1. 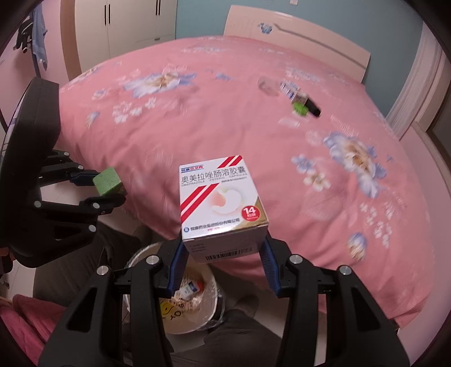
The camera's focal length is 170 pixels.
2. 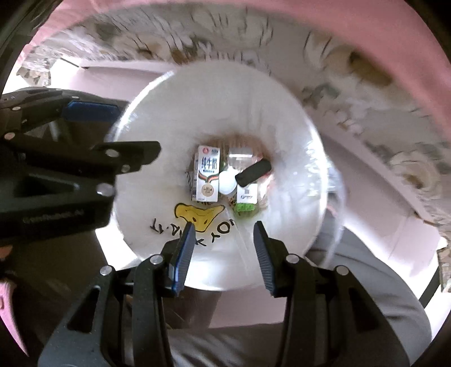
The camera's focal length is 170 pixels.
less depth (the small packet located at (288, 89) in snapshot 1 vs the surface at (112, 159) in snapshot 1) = surface at (112, 159) in snapshot 1
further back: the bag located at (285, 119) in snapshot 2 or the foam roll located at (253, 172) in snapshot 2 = foam roll
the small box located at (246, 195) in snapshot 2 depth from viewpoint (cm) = 38.0
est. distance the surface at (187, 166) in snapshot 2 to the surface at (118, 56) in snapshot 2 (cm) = 25.8
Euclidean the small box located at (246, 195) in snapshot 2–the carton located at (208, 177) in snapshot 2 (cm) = 9.4
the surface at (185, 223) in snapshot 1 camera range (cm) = 8.5
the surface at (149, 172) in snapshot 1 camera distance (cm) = 27.4
